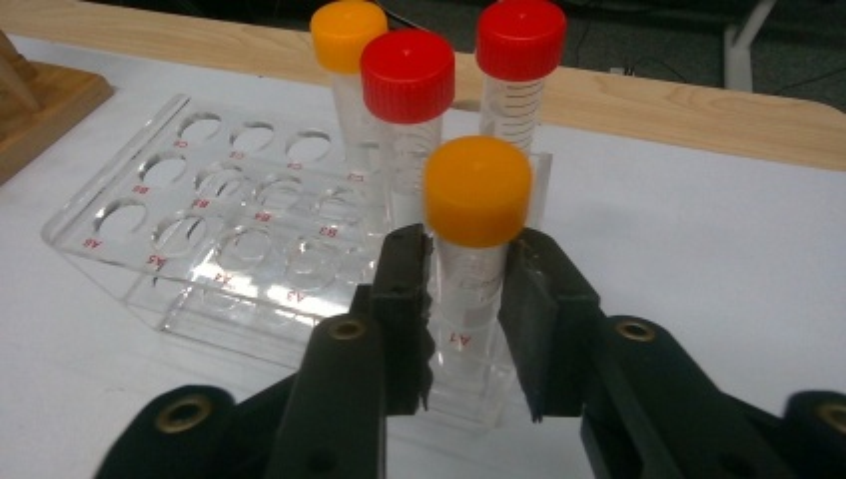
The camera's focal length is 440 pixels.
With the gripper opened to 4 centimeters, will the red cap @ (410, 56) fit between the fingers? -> Yes.
